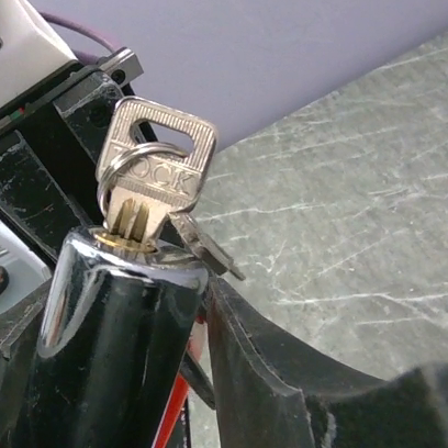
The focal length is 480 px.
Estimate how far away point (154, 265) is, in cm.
11.1
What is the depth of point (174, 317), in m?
0.110
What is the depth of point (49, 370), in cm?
10.9
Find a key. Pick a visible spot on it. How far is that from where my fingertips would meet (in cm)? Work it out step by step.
Where the fingertips would meet: at (139, 286), depth ≈ 14.9 cm
Key: at (157, 185), depth ≈ 12.2 cm
Ahead = object depth − fingertip depth = 12.2 − 14.9 = -2.7 cm
Right of the fingertips ≈ 0.6 cm
Down from the fingertips ≈ -2.9 cm
Total distance = √(ahead² + right² + down²) = √((-2.7)² + 0.6² + (-2.9)²) = 4.0 cm
